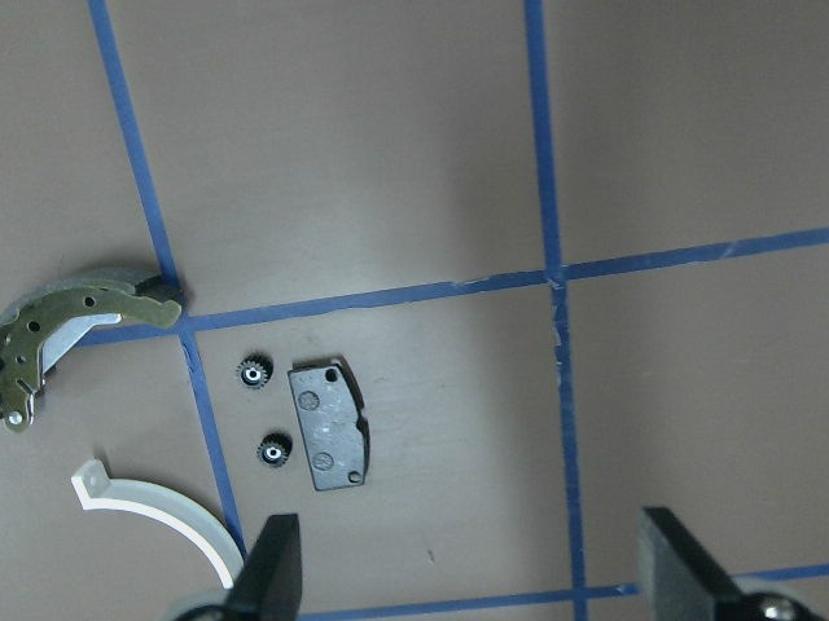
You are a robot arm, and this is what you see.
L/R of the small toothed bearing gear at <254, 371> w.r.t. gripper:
Left
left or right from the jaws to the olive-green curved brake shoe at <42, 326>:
Left
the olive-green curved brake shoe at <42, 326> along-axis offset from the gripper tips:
21.4 cm
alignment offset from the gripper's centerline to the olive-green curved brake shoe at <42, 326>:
24.8 cm to the left, 2.5 cm up
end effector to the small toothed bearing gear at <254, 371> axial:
22.9 cm
